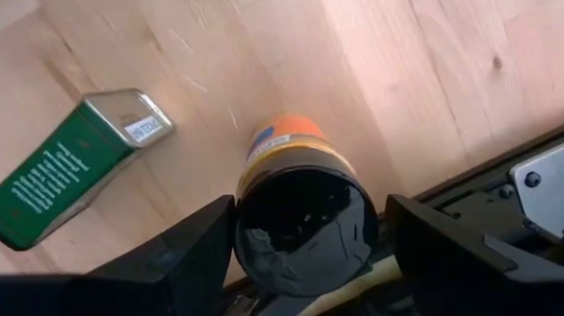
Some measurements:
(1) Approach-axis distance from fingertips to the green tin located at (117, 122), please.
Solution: Along the tool axis, the green tin located at (117, 122) sits beyond the tool tip by 0.042 meters.
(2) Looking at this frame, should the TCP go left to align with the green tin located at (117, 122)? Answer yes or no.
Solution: yes
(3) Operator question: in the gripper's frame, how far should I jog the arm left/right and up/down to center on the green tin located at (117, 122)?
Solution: Aligning the claw with the green tin located at (117, 122) in the gripper's frame takes 0.087 meters left and 0.021 meters up.
